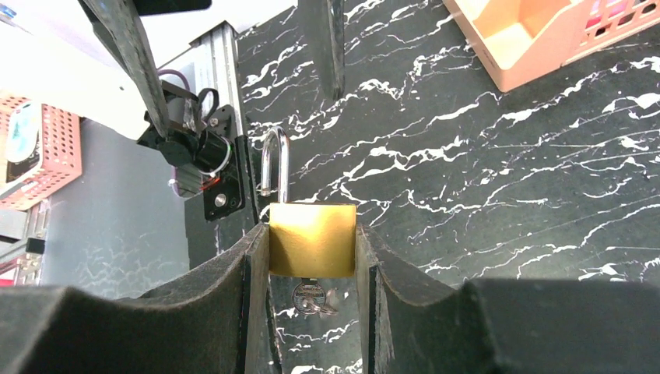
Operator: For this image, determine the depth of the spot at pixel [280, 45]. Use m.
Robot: Depth: 0.578 m.
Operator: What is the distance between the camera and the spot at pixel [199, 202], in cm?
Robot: I'd estimate 52.9 cm.
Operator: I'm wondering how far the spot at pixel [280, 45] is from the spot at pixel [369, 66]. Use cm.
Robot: About 18.6 cm, straight-line.
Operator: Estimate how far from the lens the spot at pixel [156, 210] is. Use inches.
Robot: Around 22.3 in.
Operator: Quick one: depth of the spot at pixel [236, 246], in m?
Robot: About 0.112 m from the camera.
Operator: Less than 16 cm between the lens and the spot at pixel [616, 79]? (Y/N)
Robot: N
